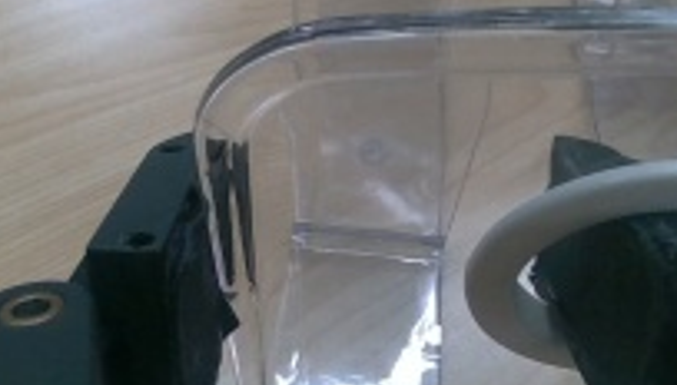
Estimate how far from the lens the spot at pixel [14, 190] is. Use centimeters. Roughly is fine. It's 23 centimetres away.
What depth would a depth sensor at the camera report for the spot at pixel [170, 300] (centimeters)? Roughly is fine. It's roughly 8 centimetres from the lens.
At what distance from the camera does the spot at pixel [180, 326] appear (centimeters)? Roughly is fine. 8 centimetres.
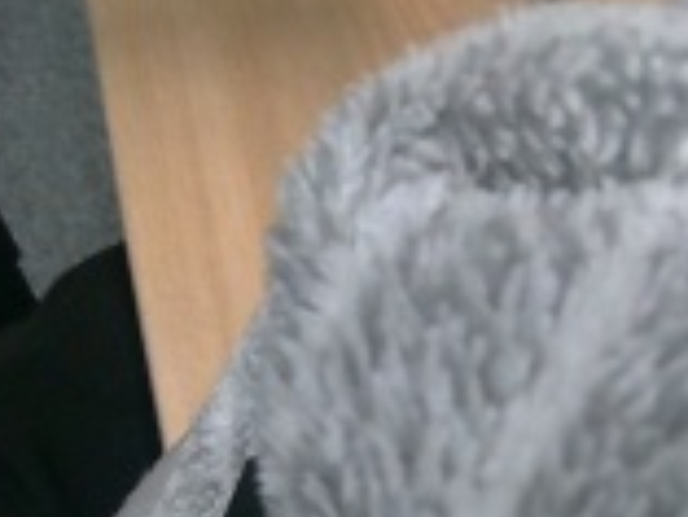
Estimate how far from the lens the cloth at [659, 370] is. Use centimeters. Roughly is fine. It's 6 centimetres away.
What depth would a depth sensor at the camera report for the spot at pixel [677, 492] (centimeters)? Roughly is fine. It's roughly 6 centimetres from the lens.
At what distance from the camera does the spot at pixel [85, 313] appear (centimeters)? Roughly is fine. 34 centimetres.
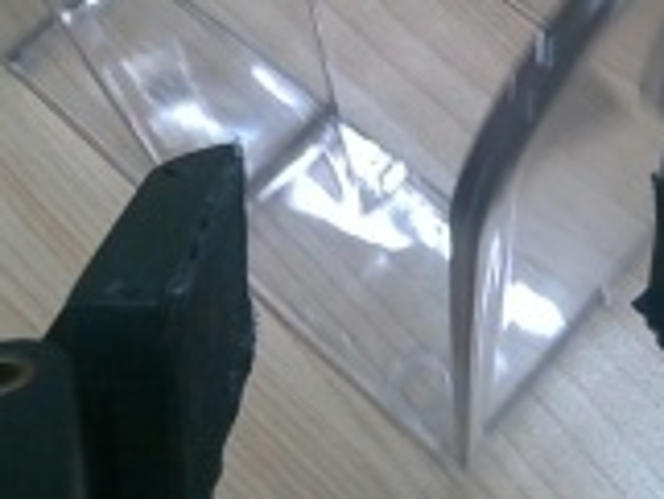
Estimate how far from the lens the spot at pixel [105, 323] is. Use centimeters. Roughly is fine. It's 7 centimetres away.
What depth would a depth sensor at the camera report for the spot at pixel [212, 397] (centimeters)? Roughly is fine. It's roughly 8 centimetres from the lens.
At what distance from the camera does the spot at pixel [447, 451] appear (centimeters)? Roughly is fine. 19 centimetres.
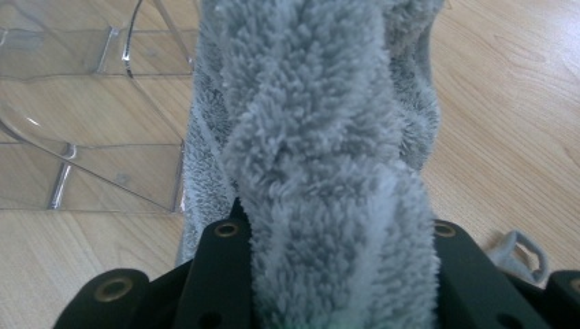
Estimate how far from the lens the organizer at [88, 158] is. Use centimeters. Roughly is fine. It's 20 centimetres away.
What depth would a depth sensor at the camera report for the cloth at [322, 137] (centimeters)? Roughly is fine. It's roughly 6 centimetres from the lens.
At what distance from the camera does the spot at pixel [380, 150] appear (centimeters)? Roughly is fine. 6 centimetres.
